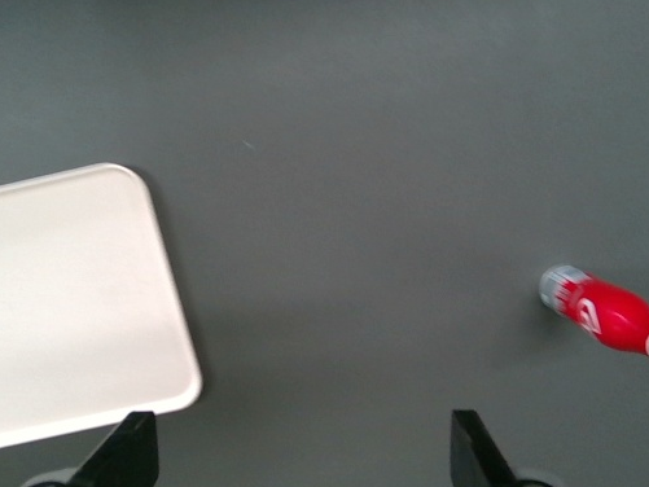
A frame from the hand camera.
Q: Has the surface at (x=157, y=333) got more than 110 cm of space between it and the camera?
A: No
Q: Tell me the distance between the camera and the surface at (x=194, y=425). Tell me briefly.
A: 54.3 cm from the camera.
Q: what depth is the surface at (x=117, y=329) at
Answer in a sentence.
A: It's 52.2 cm away.
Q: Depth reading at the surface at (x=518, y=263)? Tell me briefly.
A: 52.8 cm.
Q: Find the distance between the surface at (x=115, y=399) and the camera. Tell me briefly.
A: Roughly 53.4 cm.
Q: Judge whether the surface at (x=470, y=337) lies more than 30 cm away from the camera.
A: Yes
